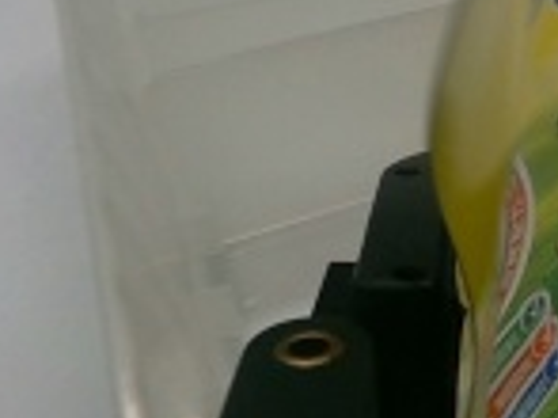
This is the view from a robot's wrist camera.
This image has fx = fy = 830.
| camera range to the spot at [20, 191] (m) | 0.250 |
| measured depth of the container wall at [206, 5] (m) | 0.236 |
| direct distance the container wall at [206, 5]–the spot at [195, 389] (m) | 0.104 |
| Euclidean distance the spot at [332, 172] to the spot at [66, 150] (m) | 0.079 |
